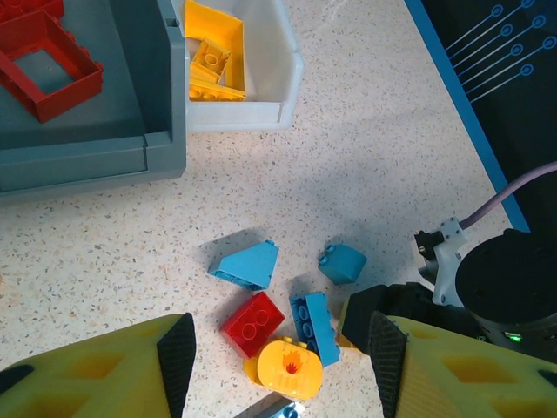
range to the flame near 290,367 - 27.9 centimeters
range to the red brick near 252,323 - 28.6 centimeters
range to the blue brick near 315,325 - 30.2 centimeters
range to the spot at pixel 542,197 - 55.8 centimeters
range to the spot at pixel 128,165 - 24.9 centimeters
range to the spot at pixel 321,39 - 46.6 centimeters
